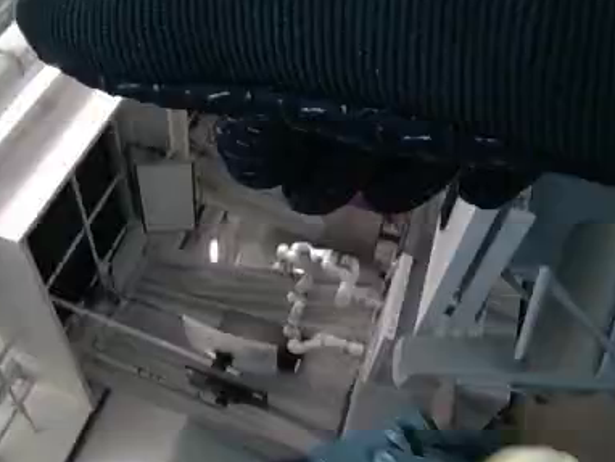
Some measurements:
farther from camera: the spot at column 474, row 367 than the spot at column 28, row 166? No.
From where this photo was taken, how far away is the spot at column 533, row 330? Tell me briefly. The camera is 1.31 m from the spot at column 533, row 330.
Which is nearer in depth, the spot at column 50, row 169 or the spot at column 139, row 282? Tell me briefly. It looks like the spot at column 50, row 169 is nearer.
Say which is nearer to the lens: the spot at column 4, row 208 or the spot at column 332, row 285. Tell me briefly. The spot at column 4, row 208 is nearer.
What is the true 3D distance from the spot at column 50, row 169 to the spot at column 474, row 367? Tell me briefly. That's roughly 2.70 m.
